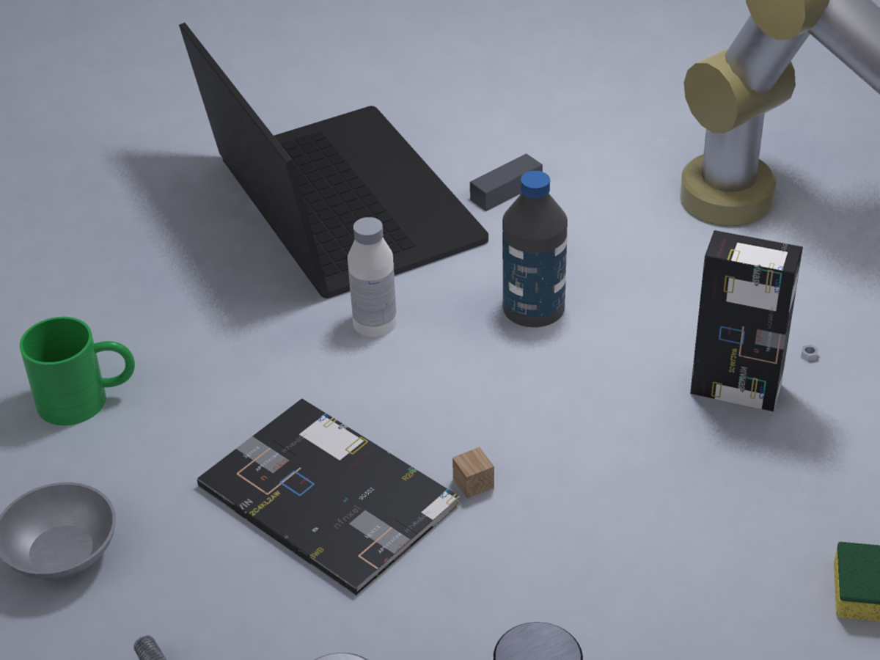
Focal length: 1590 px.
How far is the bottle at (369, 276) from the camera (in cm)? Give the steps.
Physical size ≈ 4.7 cm
Opposite edges: (349, 278), (393, 275)
Size in the image = √((393 - 349)² + (278 - 275)²) = 44 px
Depth = focal length × physical size / size in the image = 1590 × 4.7 / 44 = 169.8 cm
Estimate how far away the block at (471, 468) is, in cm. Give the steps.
Physical size ≈ 4.1 cm
Opposite edges: (465, 452), (481, 492)
Size in the image = √((481 - 465)² + (492 - 452)²) = 43 px
Depth = focal length × physical size / size in the image = 1590 × 4.1 / 43 = 151.6 cm
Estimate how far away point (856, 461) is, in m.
1.56
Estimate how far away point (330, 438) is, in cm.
158.9
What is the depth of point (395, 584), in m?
1.46
